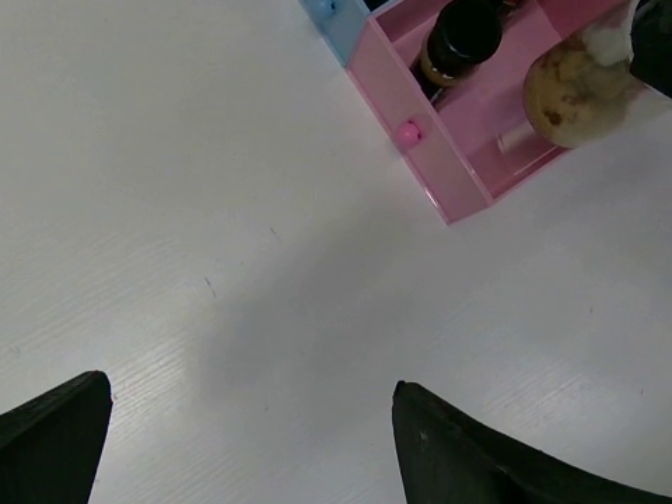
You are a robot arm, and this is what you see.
lateral move to align with the pink tray @ column 455, row 153: 12.6 cm to the right
the small spice jar @ column 464, row 38 ahead of fingertips along the approach axis: 26.0 cm
fingers to the pink tray @ column 455, row 153 forward along the approach axis: 23.7 cm
